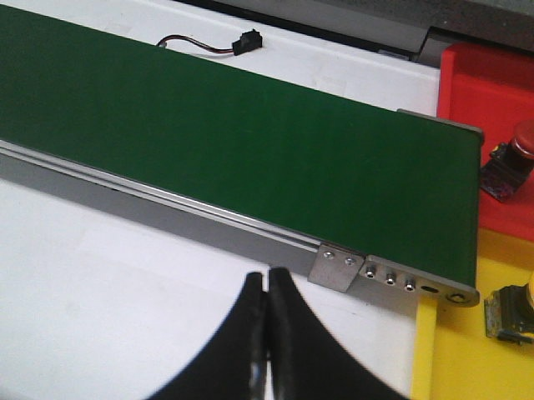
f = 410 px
the round red domed button cap side relative to gripper (left/right) = right
fingertips to the yellow tray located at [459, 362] (centimetres) = 27.1
the round red domed button cap forward offset from fingertips along the gripper's pointing direction (centimetres) = 25.5
